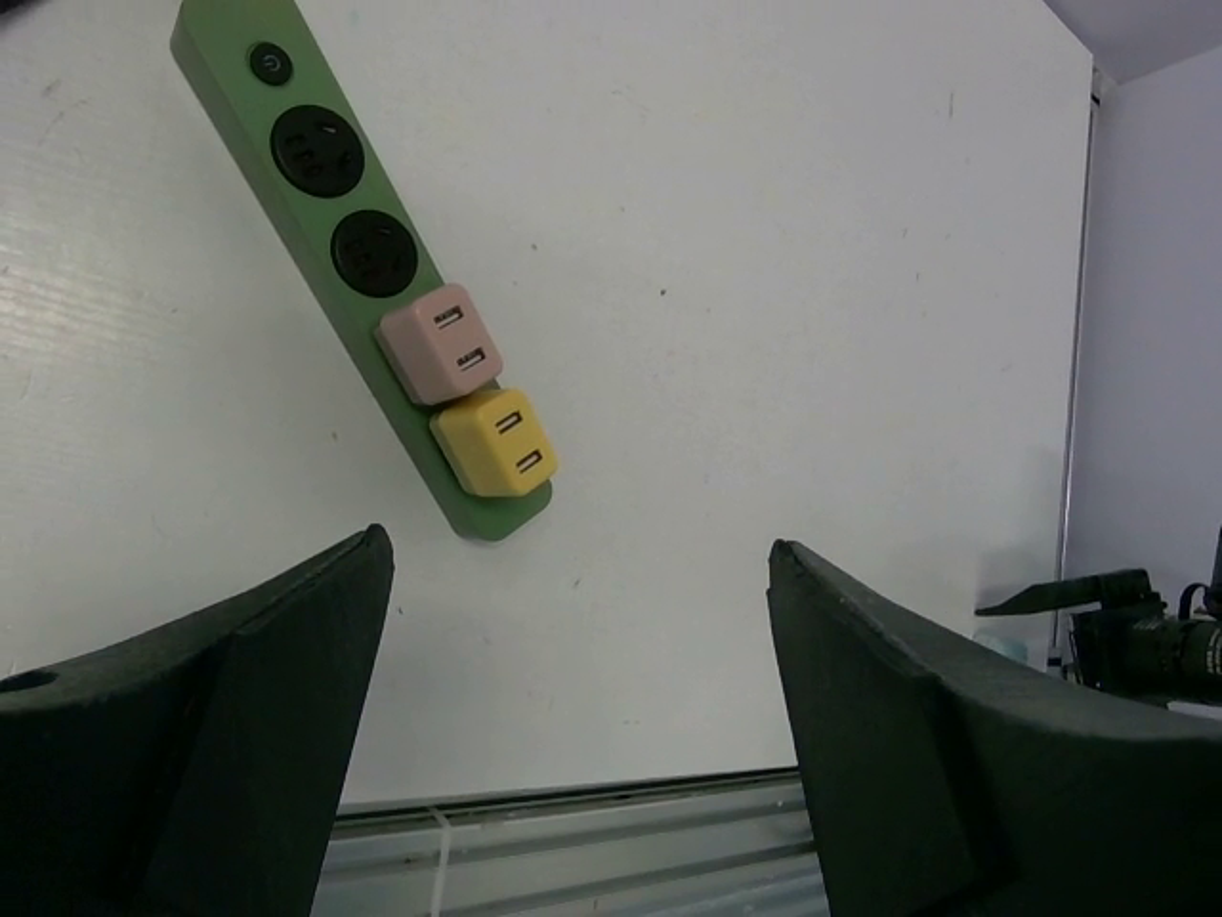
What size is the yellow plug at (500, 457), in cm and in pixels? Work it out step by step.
Physical span ≈ 4.5 cm
Endpoints: (470, 395), (520, 496)
Span in the image = √((520 − 470)² + (496 − 395)²) = 113 px
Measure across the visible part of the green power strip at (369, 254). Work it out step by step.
Physical span ≈ 5.0 cm
Endpoints: (312, 288), (412, 229)
Span in the image = √((412 − 312)² + (288 − 229)²) = 116 px
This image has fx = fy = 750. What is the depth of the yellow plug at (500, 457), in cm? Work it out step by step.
Depth = focal length × physical span ÷ span in the image = 750 × 4.5 ÷ 113 = 29.9 cm
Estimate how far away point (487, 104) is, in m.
0.38
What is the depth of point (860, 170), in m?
0.54
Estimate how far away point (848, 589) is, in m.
0.11
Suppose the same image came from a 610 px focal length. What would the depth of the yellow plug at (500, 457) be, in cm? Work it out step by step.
Depth = focal length × physical span ÷ span in the image = 610 × 4.5 ÷ 113 = 24.3 cm
